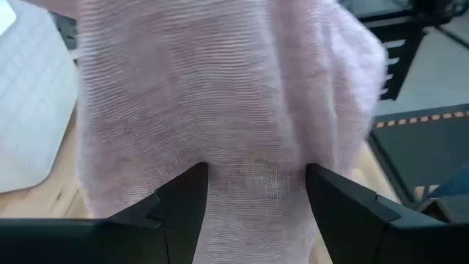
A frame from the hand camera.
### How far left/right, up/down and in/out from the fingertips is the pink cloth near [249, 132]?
Left: 0.4 cm; up: 1.9 cm; forward: 0.5 cm.

